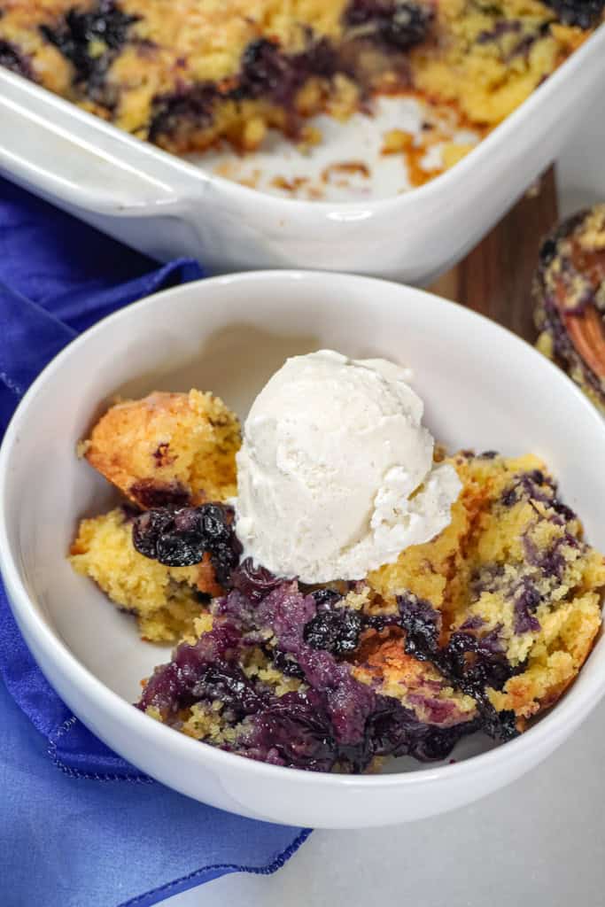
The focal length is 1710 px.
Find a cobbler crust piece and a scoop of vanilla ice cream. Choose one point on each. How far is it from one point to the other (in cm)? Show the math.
Cobbler crust piece: pixel (167, 448), depth ~ 42.3 cm
Scoop of vanilla ice cream: pixel (338, 469), depth ~ 40.0 cm
Difference in the image plane ~ 4.2 cm
Depth difference = 42.3 - 40.0 = 2.3 cm
Distance = sqrt(difference in the image plane**2 + depth difference**2) = sqrt(4.2**2 + 2.3**2) = 4.8 cm
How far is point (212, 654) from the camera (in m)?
0.399
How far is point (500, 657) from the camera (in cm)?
40.0
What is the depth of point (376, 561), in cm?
40.7
